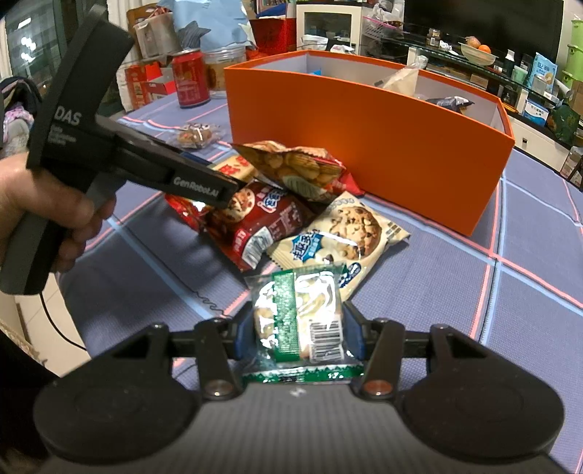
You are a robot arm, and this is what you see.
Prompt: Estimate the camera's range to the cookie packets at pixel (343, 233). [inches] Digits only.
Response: 7.5

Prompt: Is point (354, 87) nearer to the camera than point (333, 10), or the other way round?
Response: point (354, 87)

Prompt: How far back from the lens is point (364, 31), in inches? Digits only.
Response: 50.6

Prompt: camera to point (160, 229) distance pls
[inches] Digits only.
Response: 8.8

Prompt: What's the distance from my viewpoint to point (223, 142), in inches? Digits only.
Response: 13.0

